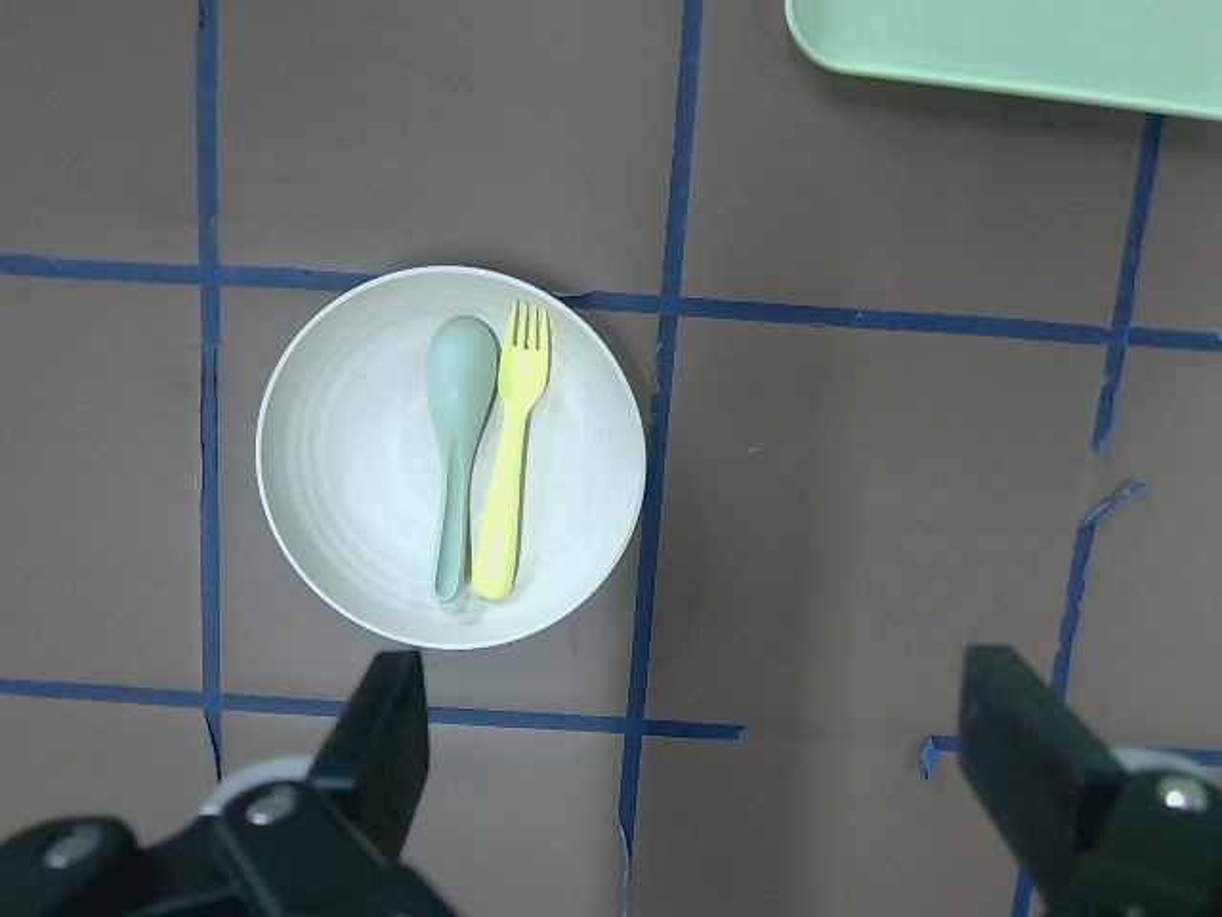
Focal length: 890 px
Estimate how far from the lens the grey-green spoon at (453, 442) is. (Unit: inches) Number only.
18.4
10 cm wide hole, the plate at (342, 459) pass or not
no
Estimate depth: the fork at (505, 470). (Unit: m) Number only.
0.469
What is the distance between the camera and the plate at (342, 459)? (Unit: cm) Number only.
47.6
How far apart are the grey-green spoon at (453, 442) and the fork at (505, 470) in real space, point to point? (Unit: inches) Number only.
1.2
